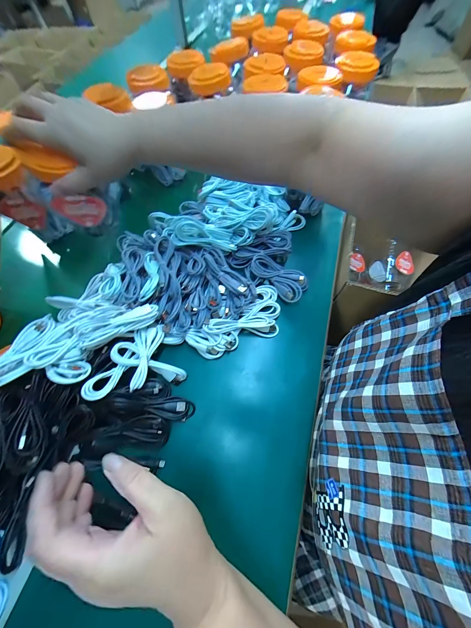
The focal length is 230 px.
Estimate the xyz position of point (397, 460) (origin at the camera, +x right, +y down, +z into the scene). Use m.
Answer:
(0.127, 0.114, 0.179)

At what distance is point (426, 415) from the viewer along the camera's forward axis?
0.543ft

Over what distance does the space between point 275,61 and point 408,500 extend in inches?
32.08

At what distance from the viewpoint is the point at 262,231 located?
45.0cm

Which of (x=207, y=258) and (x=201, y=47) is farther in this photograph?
(x=201, y=47)

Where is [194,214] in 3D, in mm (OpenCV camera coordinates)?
(-90, -221, 507)

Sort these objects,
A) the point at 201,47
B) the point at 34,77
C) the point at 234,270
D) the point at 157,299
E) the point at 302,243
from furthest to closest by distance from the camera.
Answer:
1. the point at 34,77
2. the point at 201,47
3. the point at 302,243
4. the point at 234,270
5. the point at 157,299

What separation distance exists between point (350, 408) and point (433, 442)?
58 mm

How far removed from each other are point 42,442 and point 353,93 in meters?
0.93

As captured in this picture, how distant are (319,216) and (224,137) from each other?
0.32 metres

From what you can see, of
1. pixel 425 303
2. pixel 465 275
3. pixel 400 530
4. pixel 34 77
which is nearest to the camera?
pixel 400 530

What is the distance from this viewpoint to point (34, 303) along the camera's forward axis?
512 mm

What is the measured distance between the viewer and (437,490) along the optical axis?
153 millimetres

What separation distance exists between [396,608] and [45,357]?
1.340ft

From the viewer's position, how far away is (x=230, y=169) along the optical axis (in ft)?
1.00

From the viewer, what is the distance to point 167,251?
415 mm

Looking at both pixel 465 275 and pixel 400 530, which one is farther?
pixel 465 275

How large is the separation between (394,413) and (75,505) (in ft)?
0.91

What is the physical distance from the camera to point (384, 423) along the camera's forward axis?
0.19 m

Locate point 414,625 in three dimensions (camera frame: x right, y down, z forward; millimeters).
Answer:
(102, 178, 131)

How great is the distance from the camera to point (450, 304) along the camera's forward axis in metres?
0.18

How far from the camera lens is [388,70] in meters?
1.76

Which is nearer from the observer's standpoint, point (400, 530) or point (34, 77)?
point (400, 530)
